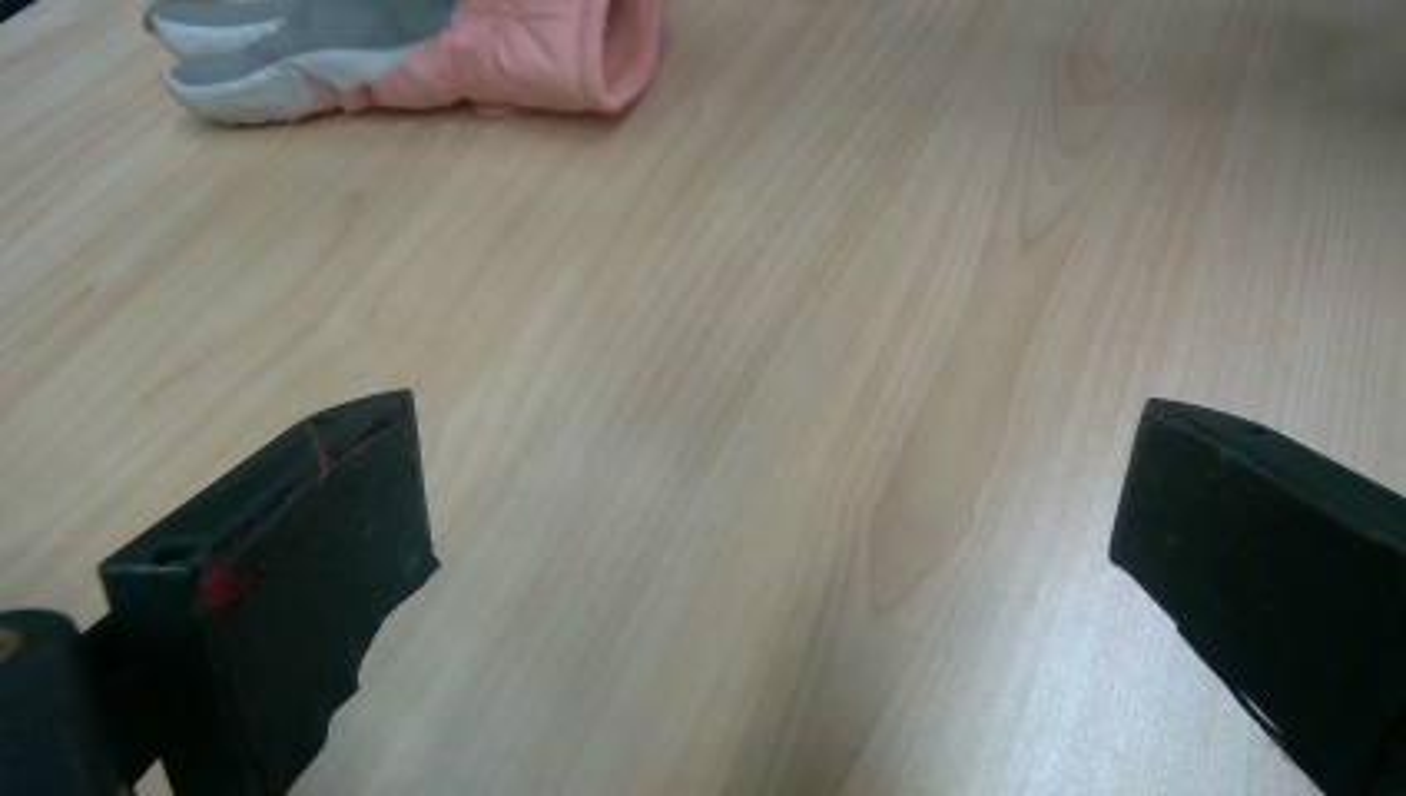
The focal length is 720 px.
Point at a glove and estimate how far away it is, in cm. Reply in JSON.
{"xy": [286, 58], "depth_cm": 26.3}
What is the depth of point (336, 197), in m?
0.263
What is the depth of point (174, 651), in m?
0.055
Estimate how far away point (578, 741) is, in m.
0.162
